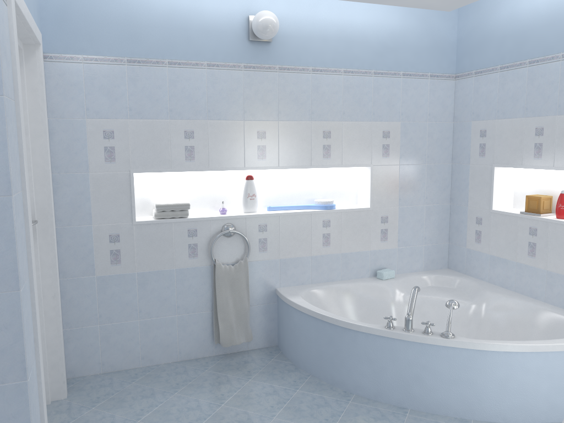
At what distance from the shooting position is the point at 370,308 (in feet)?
12.1

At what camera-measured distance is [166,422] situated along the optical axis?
267cm

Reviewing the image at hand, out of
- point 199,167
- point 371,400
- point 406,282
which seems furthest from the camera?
point 406,282

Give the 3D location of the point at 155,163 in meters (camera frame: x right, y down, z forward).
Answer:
(-0.83, -0.32, 3.20)

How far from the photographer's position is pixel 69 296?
10.2ft

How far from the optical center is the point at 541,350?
2.57 m

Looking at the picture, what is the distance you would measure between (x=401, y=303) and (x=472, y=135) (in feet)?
4.62

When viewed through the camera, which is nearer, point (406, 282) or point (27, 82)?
point (27, 82)

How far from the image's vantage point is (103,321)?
126 inches

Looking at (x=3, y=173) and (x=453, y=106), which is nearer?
(x=3, y=173)

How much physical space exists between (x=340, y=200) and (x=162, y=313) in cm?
162

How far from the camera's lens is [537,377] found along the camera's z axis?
2598mm

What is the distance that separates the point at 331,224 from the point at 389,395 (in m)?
1.32

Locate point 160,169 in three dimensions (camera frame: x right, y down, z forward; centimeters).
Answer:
(-80, -28, 321)

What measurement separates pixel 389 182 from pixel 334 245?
2.18 ft

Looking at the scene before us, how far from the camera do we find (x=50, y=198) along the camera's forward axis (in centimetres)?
277

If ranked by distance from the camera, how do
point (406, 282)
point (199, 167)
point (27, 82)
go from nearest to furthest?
point (27, 82) < point (199, 167) < point (406, 282)

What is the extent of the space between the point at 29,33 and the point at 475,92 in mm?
3024

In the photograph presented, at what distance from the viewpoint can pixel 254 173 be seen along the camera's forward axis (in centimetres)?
365

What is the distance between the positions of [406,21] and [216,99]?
5.27 feet

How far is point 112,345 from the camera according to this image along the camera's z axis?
3251 millimetres

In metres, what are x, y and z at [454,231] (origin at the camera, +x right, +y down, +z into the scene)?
(1.42, 0.17, 4.04)

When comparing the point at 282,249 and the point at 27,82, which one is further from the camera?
the point at 282,249
